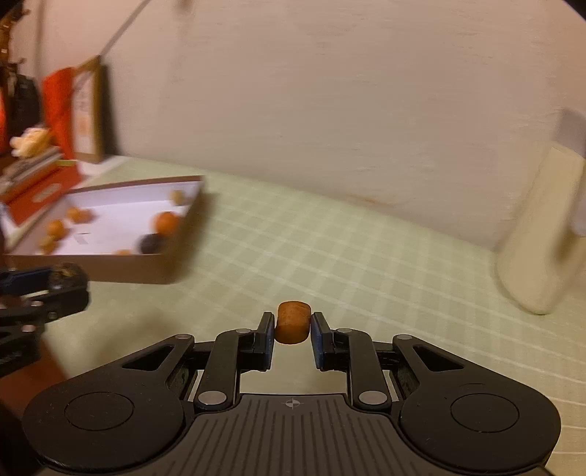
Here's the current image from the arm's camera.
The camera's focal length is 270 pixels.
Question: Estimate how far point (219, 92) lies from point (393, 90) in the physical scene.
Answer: ~0.333 meters

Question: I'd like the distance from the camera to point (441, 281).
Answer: ~0.318 meters

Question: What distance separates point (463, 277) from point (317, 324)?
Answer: ~0.310 meters

